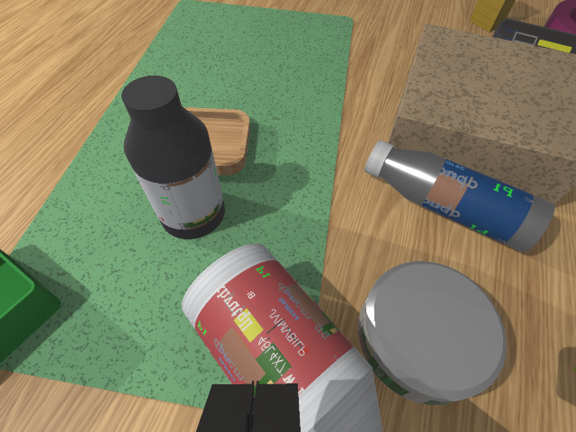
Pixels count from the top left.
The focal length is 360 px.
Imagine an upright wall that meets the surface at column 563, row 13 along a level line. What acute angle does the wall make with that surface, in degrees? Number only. 90
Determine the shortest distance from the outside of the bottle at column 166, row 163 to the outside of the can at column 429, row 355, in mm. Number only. 129
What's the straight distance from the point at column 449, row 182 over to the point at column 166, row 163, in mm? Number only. 204
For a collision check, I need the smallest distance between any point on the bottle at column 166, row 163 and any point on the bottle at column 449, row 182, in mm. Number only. 122
